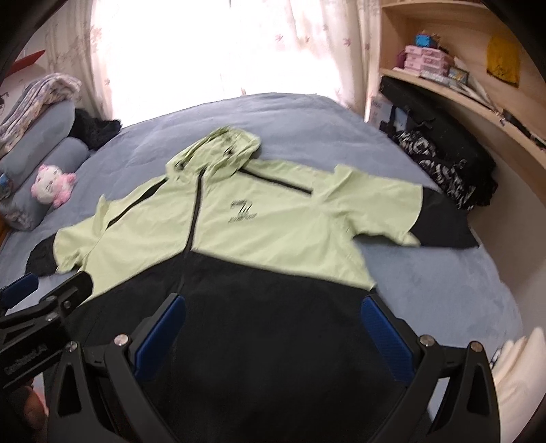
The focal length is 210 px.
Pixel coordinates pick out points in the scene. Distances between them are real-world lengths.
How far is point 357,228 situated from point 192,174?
0.394m

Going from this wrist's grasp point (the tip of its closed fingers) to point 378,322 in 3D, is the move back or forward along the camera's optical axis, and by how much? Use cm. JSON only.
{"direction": "back", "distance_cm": 4.4}

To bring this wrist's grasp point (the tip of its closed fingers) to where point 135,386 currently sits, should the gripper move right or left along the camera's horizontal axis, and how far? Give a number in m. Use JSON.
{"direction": "left", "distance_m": 0.043}

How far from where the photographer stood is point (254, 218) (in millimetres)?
370

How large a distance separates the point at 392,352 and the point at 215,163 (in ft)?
1.647

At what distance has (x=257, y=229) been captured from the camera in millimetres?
351

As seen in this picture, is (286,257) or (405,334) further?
(286,257)

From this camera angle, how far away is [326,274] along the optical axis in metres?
0.272

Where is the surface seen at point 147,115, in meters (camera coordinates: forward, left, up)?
(1.043, 0.843, 0.799)

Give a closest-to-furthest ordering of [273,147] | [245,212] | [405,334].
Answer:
[405,334]
[245,212]
[273,147]

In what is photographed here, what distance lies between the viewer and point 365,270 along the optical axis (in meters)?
0.271

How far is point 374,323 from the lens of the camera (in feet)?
0.292

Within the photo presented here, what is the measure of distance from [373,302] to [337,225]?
9.85 inches

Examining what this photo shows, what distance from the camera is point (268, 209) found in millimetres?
385

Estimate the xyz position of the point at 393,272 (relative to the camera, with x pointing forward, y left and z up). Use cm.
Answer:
(26.9, -18.2, -5.8)

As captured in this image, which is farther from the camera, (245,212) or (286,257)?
(245,212)

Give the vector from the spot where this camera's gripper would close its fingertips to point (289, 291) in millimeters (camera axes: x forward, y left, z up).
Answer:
(128, -20, -37)

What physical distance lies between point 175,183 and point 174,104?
1.017m

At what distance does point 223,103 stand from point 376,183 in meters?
0.977

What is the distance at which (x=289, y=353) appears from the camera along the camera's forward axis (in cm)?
19.9

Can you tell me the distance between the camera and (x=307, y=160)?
49.9 centimetres

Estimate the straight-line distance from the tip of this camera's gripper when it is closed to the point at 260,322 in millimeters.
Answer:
123

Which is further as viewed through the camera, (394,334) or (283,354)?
(283,354)

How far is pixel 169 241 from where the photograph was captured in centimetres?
34.4

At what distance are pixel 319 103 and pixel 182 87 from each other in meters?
0.866

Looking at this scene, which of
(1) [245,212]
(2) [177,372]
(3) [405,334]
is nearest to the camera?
(3) [405,334]

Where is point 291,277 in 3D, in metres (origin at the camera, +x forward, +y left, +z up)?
(0.273, -0.026, -0.059)
